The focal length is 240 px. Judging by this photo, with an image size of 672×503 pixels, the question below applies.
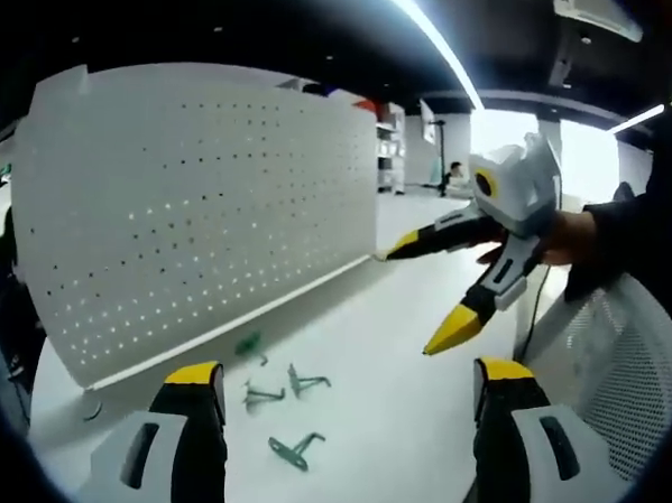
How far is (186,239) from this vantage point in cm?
26.8

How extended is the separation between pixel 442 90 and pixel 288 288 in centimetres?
503.1

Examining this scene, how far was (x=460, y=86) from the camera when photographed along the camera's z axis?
333.0 cm

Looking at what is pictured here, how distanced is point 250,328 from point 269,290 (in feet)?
0.251

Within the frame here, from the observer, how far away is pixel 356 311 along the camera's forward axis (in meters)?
0.382

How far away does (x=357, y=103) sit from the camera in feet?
12.547

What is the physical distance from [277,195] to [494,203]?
1.006ft

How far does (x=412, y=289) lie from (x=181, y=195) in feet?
1.367

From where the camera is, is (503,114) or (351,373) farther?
(503,114)

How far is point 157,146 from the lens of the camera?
208mm

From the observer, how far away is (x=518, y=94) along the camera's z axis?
287.9 centimetres

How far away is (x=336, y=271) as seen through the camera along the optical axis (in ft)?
1.703

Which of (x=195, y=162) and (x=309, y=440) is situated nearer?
(x=309, y=440)

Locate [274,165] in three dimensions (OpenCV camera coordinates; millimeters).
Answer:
(-97, -135, 349)

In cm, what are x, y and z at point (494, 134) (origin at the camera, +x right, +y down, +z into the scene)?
(337.0, -253.2, 384.7)

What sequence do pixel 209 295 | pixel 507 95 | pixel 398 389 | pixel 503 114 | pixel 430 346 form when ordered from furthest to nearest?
pixel 503 114
pixel 507 95
pixel 209 295
pixel 398 389
pixel 430 346

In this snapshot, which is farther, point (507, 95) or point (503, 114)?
point (503, 114)

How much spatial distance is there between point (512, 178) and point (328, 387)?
0.271m

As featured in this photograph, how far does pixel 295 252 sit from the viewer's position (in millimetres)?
421

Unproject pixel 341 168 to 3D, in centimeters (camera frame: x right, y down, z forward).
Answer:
(1.1, -16.9, 46.7)

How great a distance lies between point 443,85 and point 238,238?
488.2 centimetres

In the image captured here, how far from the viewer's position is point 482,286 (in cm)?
16.2

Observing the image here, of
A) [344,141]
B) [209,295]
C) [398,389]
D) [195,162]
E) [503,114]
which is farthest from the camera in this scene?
[503,114]
